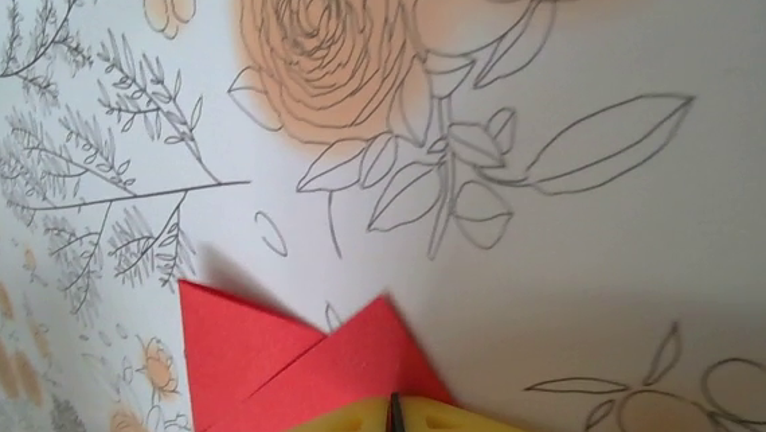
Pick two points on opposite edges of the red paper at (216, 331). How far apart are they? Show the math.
Real size ≈ 3.2 cm
Endpoints: (180, 285), (261, 387)
Size in the image = √((261 - 180)² + (387 - 285)²) = 130 px
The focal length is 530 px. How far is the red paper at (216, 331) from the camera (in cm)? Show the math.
Depth = focal length · real size / size in the image = 530 · 3.2 / 130 = 13.0 cm
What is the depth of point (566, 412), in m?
0.074
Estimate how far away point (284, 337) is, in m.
0.110
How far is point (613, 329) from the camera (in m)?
0.067
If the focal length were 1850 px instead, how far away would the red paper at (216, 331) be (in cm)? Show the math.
Depth = focal length · real size / size in the image = 1850 · 3.2 / 130 = 45.5 cm
